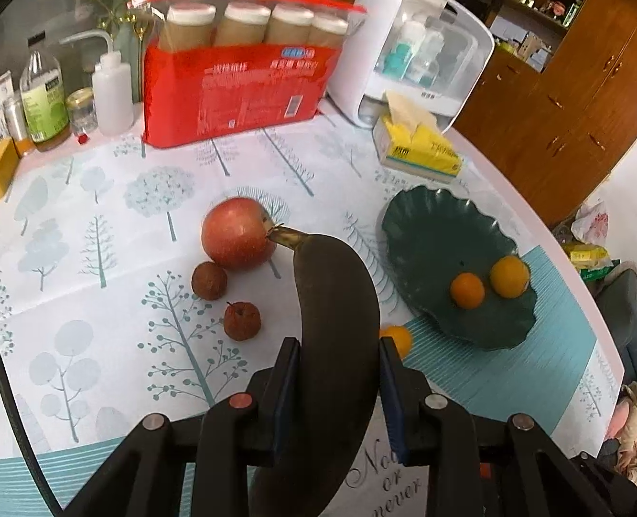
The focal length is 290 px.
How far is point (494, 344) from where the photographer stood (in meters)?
0.258

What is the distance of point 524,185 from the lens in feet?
4.935

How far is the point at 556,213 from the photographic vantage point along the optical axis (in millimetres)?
1352

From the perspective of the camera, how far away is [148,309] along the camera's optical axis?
0.718 feet

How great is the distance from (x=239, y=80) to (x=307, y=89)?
12.0 centimetres

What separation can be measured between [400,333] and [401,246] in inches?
4.66

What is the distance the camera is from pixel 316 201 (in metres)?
0.345

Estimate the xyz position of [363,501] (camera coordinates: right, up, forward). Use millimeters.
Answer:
(32, -187, 168)

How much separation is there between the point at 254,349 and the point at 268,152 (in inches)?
10.59

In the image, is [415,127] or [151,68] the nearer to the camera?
[151,68]

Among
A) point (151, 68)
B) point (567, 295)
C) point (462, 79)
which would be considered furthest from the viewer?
point (462, 79)

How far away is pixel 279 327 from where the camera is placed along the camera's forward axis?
24.2 cm

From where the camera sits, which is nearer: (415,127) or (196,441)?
(196,441)

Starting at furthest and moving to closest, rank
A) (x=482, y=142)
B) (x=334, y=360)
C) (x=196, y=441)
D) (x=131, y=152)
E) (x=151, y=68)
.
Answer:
(x=482, y=142), (x=131, y=152), (x=151, y=68), (x=334, y=360), (x=196, y=441)

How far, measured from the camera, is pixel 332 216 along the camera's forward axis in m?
0.337

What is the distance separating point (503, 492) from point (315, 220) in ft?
0.992

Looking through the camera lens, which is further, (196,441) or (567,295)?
(567,295)

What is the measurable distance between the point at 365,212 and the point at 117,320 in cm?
29.5

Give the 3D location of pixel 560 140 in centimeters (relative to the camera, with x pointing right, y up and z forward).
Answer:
(141.0, 73.0, 119.2)

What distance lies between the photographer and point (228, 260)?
0.228m

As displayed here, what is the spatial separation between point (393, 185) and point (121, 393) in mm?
408

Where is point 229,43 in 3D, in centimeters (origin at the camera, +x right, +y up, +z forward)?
(-10.6, 25.1, 26.3)

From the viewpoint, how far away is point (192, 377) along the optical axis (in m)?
0.199
